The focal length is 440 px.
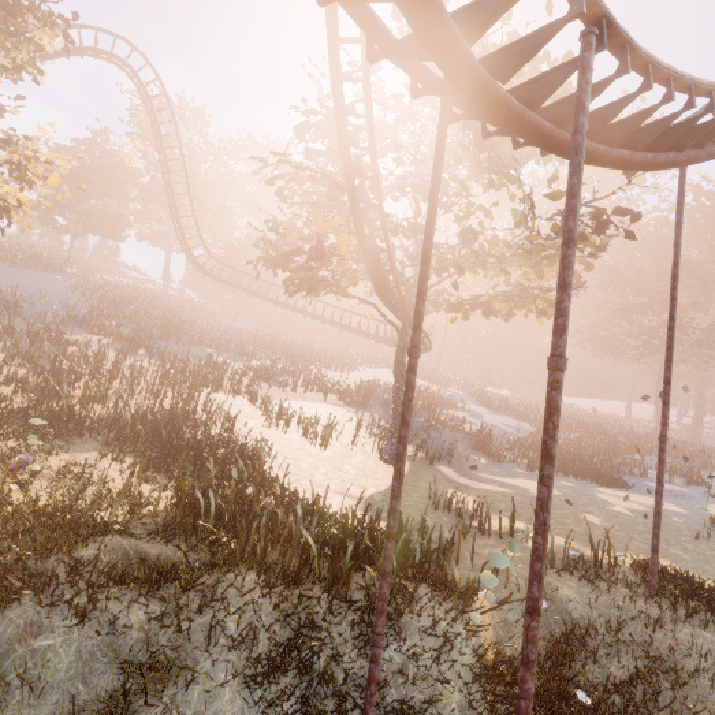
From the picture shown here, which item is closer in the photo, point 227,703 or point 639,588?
point 227,703

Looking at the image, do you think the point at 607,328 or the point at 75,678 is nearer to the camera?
the point at 75,678

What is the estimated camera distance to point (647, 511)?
19416 millimetres

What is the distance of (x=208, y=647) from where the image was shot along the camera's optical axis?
6.88m

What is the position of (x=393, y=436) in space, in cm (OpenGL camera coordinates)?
(160, -351, -1991)

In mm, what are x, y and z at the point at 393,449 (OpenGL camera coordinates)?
(1588, -4032, -19803)

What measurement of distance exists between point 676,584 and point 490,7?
45.8ft

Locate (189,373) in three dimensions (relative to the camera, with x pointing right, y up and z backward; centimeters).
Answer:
(-892, -81, -2334)

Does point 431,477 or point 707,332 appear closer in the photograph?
point 431,477

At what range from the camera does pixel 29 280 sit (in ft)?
119

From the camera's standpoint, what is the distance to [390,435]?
65.7 feet

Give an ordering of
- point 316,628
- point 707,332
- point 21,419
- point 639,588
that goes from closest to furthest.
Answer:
point 316,628 → point 639,588 → point 21,419 → point 707,332

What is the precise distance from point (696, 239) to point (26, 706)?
67.8 meters

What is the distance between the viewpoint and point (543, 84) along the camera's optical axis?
5548 millimetres

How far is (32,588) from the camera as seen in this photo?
7.24 metres

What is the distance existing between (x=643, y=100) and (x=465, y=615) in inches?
2455

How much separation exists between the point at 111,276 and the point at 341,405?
5133cm

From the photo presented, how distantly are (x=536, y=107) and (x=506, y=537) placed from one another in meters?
12.3

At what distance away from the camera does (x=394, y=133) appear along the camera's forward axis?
60.7 ft

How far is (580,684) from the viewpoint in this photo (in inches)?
340

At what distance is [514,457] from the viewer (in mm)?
27837

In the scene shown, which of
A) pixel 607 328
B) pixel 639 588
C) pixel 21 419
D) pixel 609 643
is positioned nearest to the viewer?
pixel 609 643

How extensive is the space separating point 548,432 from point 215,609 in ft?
20.3
